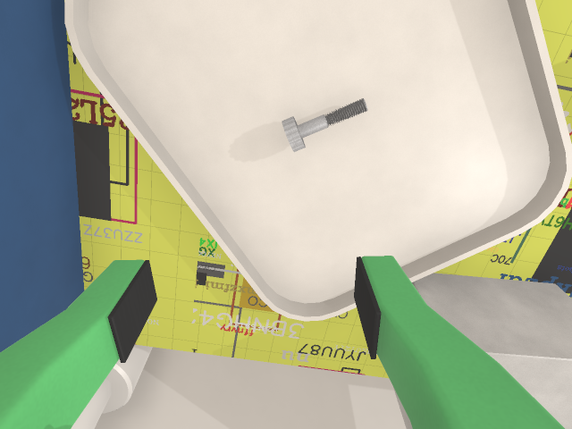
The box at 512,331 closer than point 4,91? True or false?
False
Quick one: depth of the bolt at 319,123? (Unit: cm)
25.4
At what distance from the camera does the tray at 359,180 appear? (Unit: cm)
29.0
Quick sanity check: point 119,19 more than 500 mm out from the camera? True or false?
False
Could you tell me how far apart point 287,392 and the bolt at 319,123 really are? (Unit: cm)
36.1
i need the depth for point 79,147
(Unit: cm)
28.1
